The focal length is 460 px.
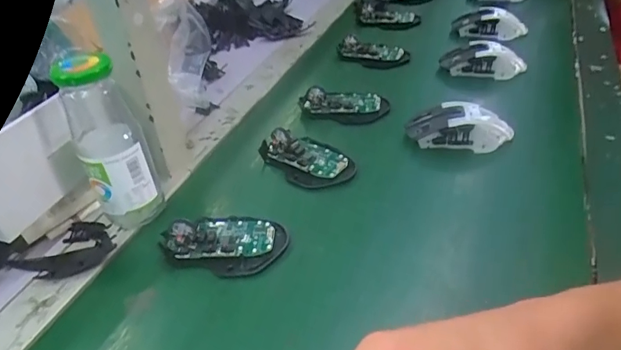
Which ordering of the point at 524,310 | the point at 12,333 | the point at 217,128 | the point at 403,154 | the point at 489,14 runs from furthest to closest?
1. the point at 489,14
2. the point at 217,128
3. the point at 403,154
4. the point at 12,333
5. the point at 524,310

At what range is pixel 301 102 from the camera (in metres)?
0.629

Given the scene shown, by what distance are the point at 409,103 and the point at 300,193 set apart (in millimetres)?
308

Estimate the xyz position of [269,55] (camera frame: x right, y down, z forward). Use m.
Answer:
(-0.067, -0.191, 0.739)

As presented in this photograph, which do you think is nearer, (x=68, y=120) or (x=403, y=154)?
(x=68, y=120)

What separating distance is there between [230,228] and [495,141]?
30.2 centimetres

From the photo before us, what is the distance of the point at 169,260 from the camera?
40.6cm

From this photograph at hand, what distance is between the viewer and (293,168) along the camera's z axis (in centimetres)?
50.4

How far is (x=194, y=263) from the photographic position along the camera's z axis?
1.332 feet

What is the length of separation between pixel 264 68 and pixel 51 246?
0.398 metres

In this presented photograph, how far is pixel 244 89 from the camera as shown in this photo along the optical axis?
66.7 centimetres

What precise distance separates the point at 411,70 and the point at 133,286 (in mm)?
479

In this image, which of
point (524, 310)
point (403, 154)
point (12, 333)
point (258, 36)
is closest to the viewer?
point (524, 310)

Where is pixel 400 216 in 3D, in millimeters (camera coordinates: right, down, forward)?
(113, 52, 581)

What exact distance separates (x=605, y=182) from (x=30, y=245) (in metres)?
0.604

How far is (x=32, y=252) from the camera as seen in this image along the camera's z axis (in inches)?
16.92

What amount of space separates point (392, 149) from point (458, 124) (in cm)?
7.5

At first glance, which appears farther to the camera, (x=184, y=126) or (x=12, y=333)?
(x=184, y=126)

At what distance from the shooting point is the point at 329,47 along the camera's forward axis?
731 millimetres

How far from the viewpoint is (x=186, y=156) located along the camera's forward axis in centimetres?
52.9

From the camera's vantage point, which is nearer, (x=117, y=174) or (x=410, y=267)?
(x=117, y=174)

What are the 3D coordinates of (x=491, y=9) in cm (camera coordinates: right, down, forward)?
(26.4, -24.2, 69.3)

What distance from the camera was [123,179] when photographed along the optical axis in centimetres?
41.0
